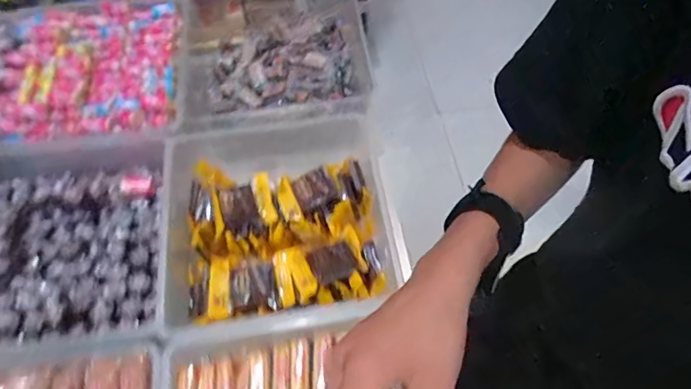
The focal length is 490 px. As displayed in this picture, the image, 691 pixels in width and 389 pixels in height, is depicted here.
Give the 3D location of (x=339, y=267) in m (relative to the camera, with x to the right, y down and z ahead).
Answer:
(-0.008, 0.097, 0.644)

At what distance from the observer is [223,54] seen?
2.912ft

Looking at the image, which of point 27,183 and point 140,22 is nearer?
point 27,183

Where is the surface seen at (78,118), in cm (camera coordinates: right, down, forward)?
(-38.2, -10.9, 69.6)

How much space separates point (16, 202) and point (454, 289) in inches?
25.10

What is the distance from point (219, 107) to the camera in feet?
2.52

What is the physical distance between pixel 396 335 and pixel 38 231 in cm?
57.8

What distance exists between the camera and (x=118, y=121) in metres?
0.69

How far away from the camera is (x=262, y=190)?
713 mm

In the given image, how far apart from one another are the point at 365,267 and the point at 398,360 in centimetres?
34.1

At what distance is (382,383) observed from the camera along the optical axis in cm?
30.1

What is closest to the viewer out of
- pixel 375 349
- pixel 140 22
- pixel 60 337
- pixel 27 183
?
pixel 375 349

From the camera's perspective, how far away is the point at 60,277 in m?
0.64

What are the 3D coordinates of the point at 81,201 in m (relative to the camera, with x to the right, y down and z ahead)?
(-0.372, 0.010, 0.686)

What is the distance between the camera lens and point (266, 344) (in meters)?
0.56

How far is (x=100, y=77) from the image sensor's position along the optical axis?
0.73 m

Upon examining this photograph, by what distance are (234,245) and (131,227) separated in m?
0.14

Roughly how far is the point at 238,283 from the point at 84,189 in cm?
26.0

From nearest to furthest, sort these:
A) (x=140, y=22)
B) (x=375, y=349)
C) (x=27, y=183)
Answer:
(x=375, y=349) → (x=27, y=183) → (x=140, y=22)

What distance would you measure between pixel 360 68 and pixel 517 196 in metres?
0.51

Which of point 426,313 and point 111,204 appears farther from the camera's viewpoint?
point 111,204

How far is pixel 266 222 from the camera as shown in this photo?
708mm

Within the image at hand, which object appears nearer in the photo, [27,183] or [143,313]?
[143,313]
